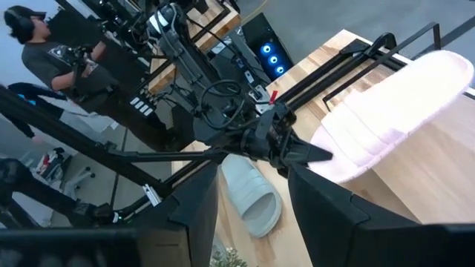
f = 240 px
If I want to set a napkin beside the shelved grey slide at pixel (x=254, y=197) on the side away from the pink slide at pixel (x=380, y=114), which side of the shelved grey slide at pixel (x=254, y=197) is that in the image, left or right? Left
To approach the pink slide at pixel (x=380, y=114) from its side facing away from the gripper, should you come in from the left or right, in the camera's view? Right
Flicking between left and right images of a stereo camera here, which would appear to jump more: the pink slide at pixel (x=380, y=114) or the shelved grey slide at pixel (x=254, y=197)? The pink slide
To get the pink slide at pixel (x=380, y=114) sharp after focusing on the shelved grey slide at pixel (x=254, y=197), would the focus have to move closer in? Yes
